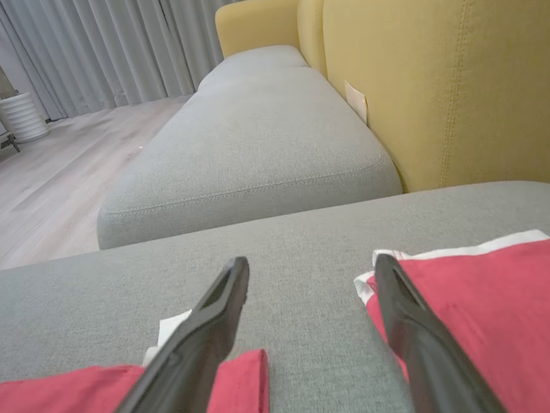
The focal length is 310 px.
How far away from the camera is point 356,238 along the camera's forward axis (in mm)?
298

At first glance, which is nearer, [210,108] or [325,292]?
[325,292]

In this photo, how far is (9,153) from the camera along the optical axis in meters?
2.748

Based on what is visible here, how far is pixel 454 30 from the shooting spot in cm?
38.5

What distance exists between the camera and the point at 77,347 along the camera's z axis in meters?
0.239

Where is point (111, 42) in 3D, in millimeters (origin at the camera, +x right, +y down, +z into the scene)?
(-1577, -1585, 3348)

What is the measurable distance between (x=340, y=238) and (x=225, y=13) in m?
2.720

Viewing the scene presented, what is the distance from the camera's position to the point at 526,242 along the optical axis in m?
0.210

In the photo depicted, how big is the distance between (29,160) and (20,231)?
1.286 metres

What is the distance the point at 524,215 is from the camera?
11.40 inches

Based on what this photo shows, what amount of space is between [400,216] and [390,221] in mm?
15

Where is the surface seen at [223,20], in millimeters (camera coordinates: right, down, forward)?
(-383, -1399, 2552)

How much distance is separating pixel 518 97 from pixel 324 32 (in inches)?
42.99

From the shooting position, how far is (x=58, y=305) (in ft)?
0.969

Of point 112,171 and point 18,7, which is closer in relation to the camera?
point 112,171

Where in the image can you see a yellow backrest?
(472, 81)

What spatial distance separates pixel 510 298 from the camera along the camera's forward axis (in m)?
0.157

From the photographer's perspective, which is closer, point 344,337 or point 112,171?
point 344,337
